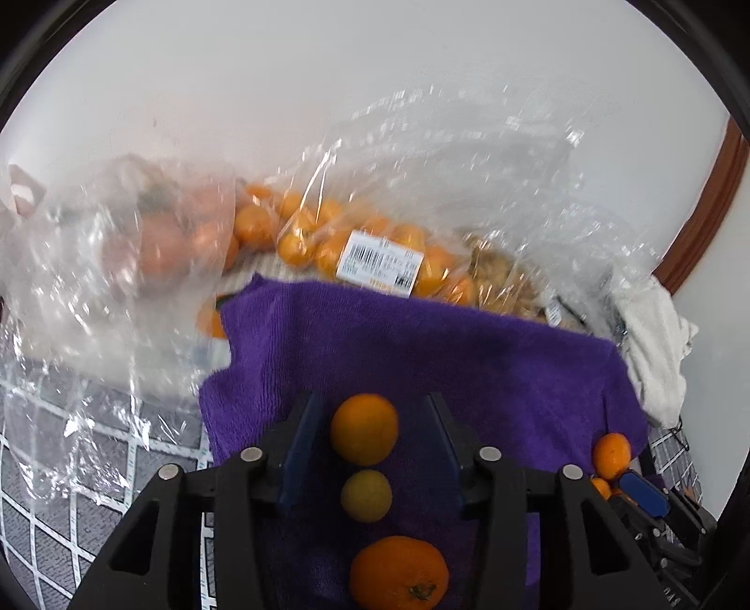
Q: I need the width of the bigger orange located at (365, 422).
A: 3.0 centimeters
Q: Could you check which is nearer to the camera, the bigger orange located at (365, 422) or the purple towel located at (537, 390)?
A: The bigger orange
